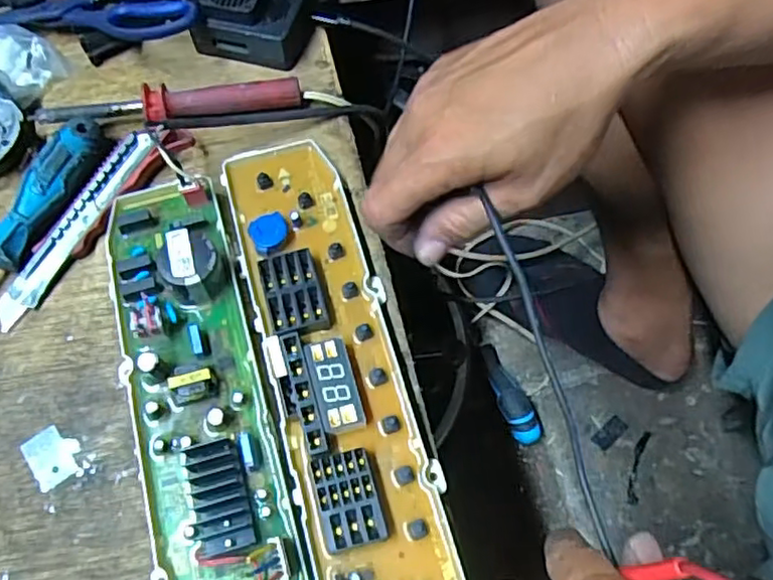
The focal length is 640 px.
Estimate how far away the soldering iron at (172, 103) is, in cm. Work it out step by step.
Edge pixels: (33, 117), (350, 103)
True span across the line of sight ≈ 21.8 cm
Span in pixels = √((350 - 33)² + (117 - 103)²) = 317 px
Depth = focal length · true span / span in pixels = 640 · 21.8 / 317 = 44.0 cm
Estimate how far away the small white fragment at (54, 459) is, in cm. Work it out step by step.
Edge pixels: (30, 470), (79, 442)
True span across the line of sight ≈ 3.2 cm
Span in pixels = √((79 - 30)² + (470 - 442)²) = 56 px
Depth = focal length · true span / span in pixels = 640 · 3.2 / 56 = 36.6 cm
